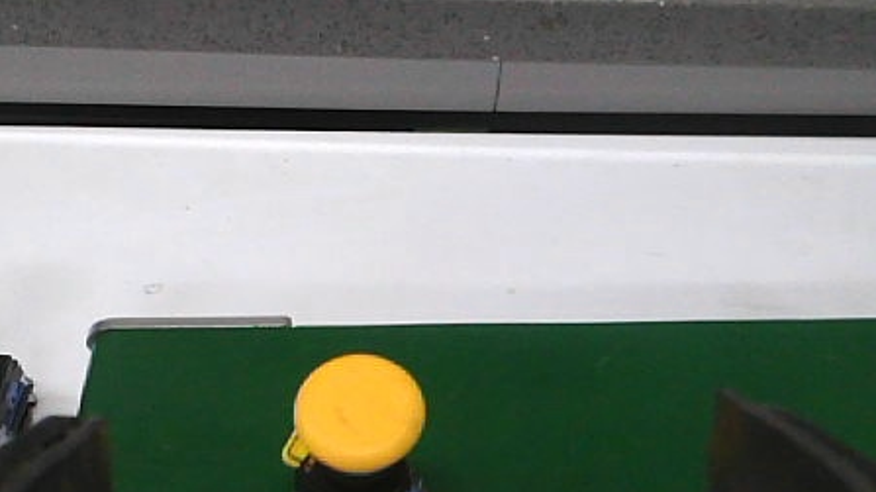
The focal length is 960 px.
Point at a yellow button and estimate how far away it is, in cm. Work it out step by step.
Position in the image: (359, 412)
Endpoints: (294, 413), (424, 413)
Apparent span = 424 - 294 = 130 px
Real span ≈ 3.8 cm
Depth = focal length · real span / apparent span = 960 · 3.8 / 130 = 28.1 cm
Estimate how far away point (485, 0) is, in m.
0.486
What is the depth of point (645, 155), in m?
0.553
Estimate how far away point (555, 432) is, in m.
0.358
